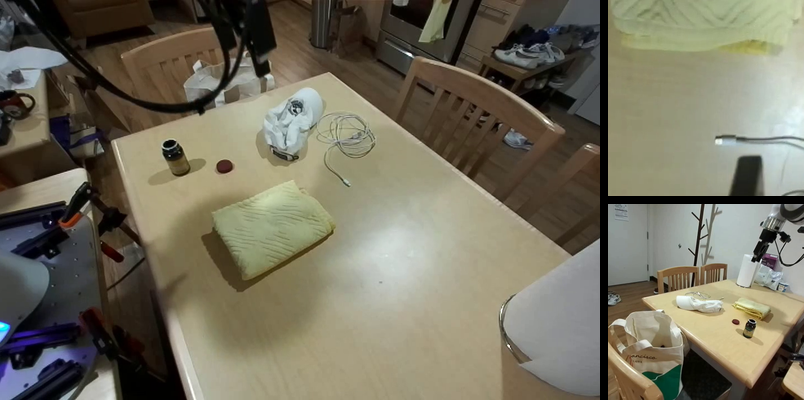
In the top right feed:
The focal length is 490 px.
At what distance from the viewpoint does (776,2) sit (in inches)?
16.86

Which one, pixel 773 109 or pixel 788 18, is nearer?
pixel 788 18

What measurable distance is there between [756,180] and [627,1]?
34.1 cm

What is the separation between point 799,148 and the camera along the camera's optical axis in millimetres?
516

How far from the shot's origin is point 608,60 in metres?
0.497

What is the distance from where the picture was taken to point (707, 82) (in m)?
0.494

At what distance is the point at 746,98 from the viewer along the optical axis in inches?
19.58

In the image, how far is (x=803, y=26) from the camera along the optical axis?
17.98 inches

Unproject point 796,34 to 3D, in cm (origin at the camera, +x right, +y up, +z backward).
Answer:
(8.6, 6.1, -46.1)

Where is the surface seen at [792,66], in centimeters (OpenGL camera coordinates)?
(8.4, 3.1, -47.6)

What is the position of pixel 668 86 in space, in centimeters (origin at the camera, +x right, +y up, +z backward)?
(-3.5, 1.0, -50.2)

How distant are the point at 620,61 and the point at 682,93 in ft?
0.212

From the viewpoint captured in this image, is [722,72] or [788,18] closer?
[788,18]

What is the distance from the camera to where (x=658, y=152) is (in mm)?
537

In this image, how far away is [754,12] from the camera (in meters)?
0.434

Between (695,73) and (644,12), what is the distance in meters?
0.075

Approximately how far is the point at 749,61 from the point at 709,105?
63 mm

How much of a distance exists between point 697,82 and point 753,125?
72 millimetres

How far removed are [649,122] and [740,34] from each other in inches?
5.57

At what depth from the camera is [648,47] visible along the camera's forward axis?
476 mm
